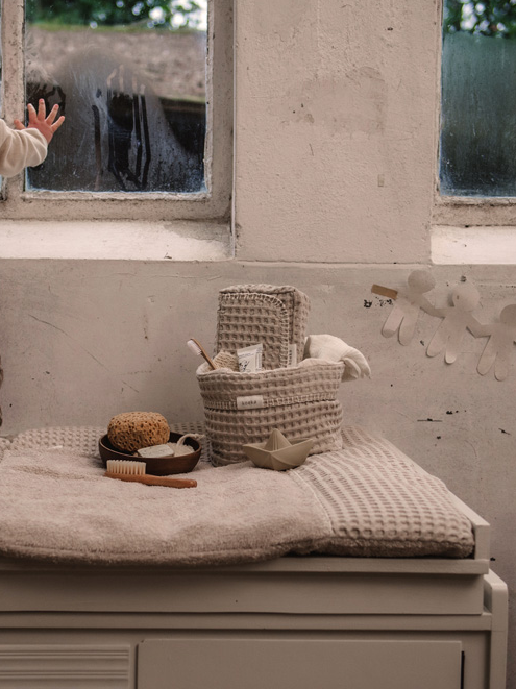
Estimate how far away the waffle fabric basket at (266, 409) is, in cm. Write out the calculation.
Edges: (204, 412), (342, 412)
Physical span across the view ~ 24.0 cm
Apparent span = 342 - 204 = 138 px
Focal length ~ 900 px
Depth = focal length * physical span / apparent span = 900 * 24.0 / 138 = 156.5 cm
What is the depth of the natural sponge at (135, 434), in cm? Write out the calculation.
Edges: (107, 432), (169, 432)
Physical span across the view ~ 10.7 cm
Apparent span = 169 - 107 = 62 px
Depth = focal length * physical span / apparent span = 900 * 10.7 / 62 = 155.3 cm
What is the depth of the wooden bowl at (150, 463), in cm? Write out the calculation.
Edges: (99, 455), (202, 451)
Physical span across the view ~ 17.2 cm
Apparent span = sqrt((202 - 99)**2 + (455 - 451)**2) = 103 px
Depth = focal length * physical span / apparent span = 900 * 17.2 / 103 = 150.3 cm
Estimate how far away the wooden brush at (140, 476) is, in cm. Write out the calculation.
Edges: (106, 467), (196, 482)
Physical span across the view ~ 15.0 cm
Apparent span = sqrt((196 - 106)**2 + (482 - 467)**2) = 91 px
Depth = focal length * physical span / apparent span = 900 * 15.0 / 91 = 148.4 cm
